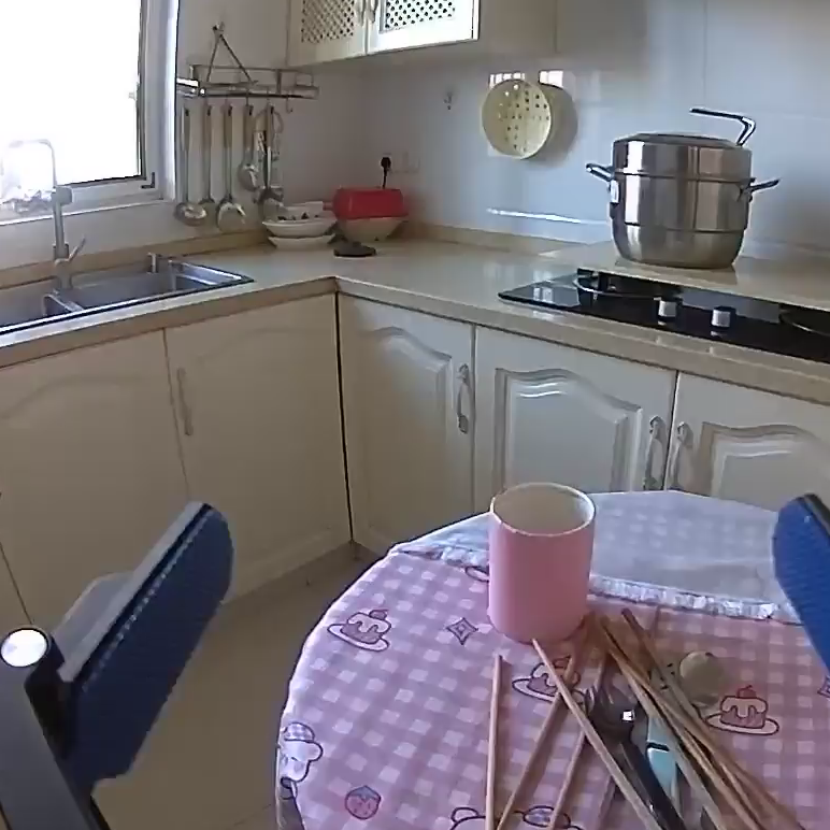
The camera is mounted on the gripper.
Q: To move the wooden chopstick at (641, 805) onto the spot where the pink checked cloth at (384, 732) is, which way and how far in camera left/right, up/down and forward/back? Answer in centimeters. No need to be exact.
A: 16 centimeters to the left, 1 centimeter up, 7 centimeters forward.
Q: Along the camera's axes, how far is it from the tall pink cup at (551, 597) to the wooden chopstick at (641, 805) in each of left/right, up/down and forward/back? Answer in centimeters. No need to be exact.
A: 5 centimeters to the right, 8 centimeters down, 16 centimeters back.
Q: In the robot's view, is the tall pink cup narrower than 20 centimeters? (Y/N)
A: Y.
